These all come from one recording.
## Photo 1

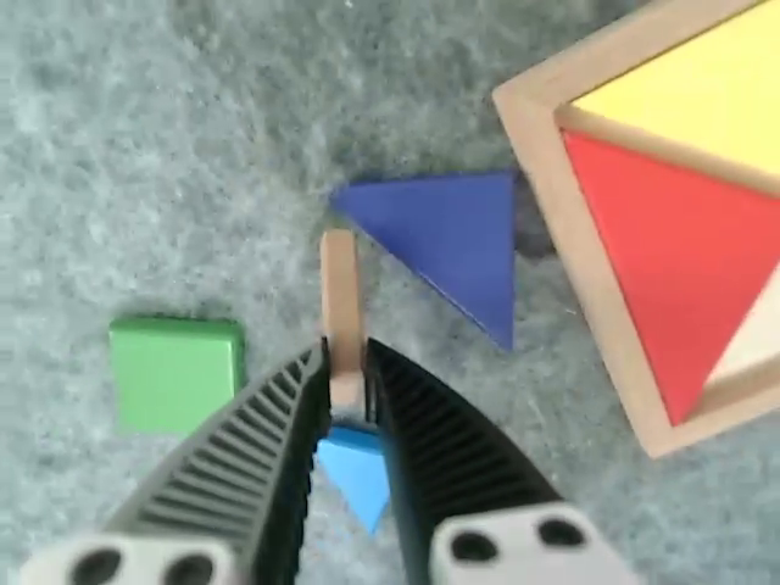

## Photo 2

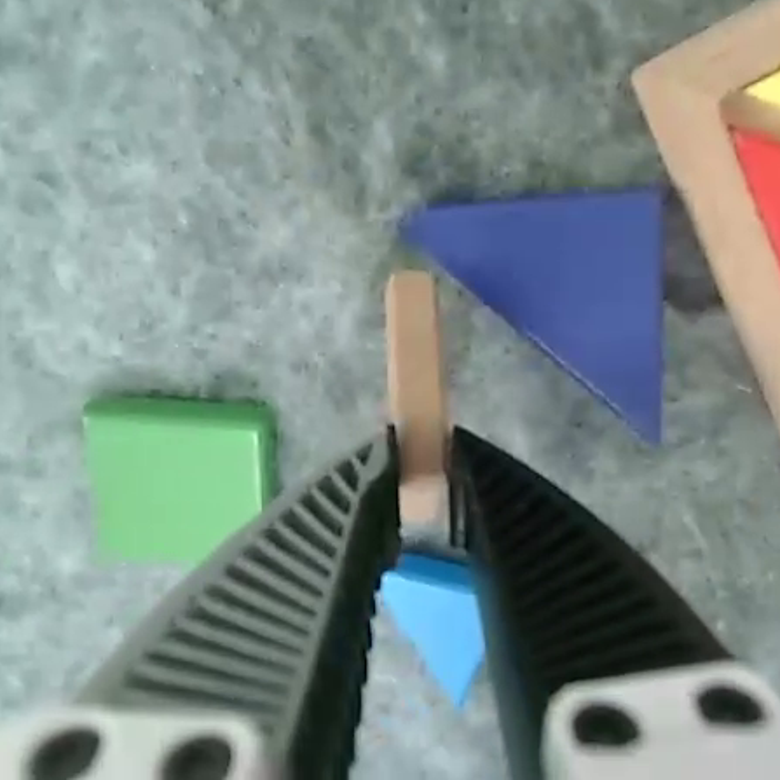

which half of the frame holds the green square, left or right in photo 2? left
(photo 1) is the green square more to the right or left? left
